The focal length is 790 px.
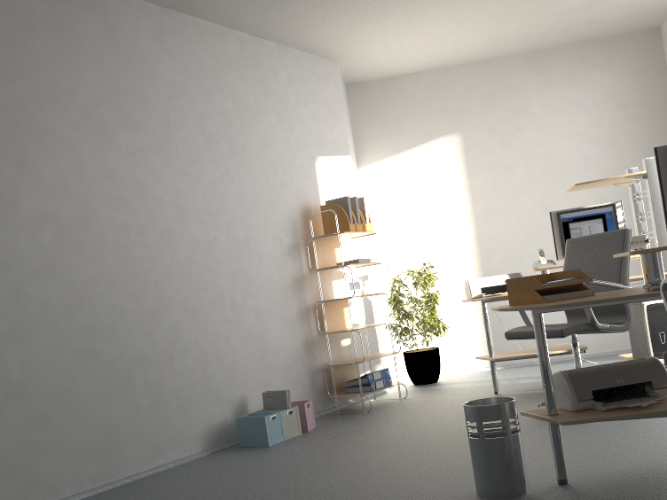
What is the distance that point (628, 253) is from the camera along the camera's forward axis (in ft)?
10.8

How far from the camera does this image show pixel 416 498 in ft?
10.6

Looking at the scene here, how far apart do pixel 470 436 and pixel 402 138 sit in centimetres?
498

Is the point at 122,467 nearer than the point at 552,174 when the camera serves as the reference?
Yes

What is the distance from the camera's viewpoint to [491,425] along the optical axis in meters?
3.09

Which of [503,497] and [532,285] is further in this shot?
[532,285]

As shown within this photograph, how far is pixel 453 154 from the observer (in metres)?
7.79

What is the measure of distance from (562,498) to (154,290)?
280 centimetres

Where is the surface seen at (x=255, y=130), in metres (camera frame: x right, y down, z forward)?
(-0.60, -0.90, 5.97)

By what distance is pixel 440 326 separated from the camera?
7.29m

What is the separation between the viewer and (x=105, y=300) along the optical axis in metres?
4.50

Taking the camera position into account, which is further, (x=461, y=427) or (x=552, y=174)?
(x=552, y=174)

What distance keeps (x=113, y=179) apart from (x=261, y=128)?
5.31ft

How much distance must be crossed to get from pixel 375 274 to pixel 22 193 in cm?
424

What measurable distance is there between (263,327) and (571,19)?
3841 millimetres

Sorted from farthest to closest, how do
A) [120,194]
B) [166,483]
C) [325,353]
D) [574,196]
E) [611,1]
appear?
[574,196], [611,1], [325,353], [120,194], [166,483]

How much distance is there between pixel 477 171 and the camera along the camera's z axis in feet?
25.4

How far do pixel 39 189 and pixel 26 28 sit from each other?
910 mm

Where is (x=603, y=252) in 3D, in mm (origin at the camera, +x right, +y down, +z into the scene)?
(1622, 16, 4820)

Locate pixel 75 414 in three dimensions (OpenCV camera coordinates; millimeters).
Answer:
(-1406, 898, 4201)

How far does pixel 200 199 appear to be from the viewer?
17.5 ft

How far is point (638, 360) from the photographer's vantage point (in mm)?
3381

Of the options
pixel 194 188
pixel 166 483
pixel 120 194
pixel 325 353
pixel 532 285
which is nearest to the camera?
pixel 532 285
